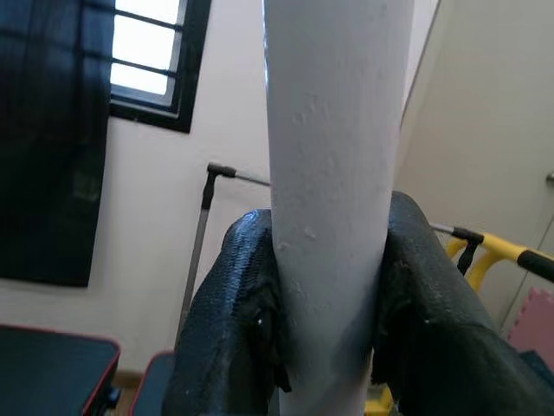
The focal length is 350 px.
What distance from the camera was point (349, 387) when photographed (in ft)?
0.252

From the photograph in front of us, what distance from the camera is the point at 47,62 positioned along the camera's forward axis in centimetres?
80.8

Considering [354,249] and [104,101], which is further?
[104,101]

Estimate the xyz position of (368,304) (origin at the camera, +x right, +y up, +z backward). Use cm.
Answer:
(1.7, -1.9, -6.8)

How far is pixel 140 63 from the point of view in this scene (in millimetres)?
870

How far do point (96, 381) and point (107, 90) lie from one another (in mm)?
635

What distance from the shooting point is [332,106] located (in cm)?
5.4

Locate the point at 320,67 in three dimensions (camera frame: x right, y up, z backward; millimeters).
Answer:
(6, 21, -53)

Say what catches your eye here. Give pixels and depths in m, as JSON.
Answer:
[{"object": "broom handle", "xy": [329, 173], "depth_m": 0.057}]

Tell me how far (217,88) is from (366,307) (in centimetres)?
88.3

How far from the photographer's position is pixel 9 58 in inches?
31.35

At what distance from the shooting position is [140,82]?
886 millimetres

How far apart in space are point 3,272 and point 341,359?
3.581 feet

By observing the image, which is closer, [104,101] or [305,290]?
[305,290]

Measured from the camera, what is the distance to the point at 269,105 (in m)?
0.061

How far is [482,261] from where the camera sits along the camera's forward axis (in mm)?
871
